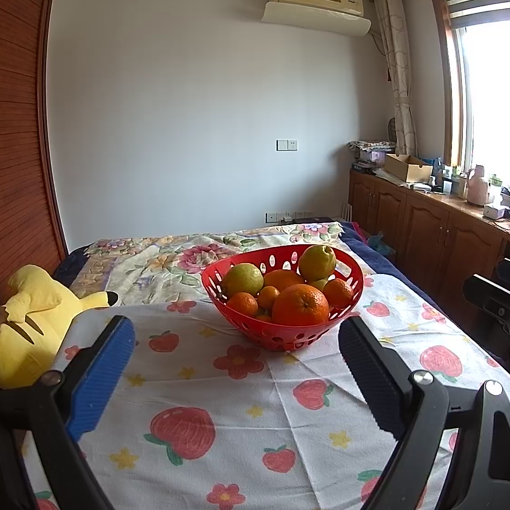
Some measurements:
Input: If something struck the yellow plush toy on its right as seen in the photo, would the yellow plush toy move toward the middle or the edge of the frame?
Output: The edge
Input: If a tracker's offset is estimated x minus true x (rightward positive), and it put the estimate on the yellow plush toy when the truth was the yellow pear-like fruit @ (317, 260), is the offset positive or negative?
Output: Negative
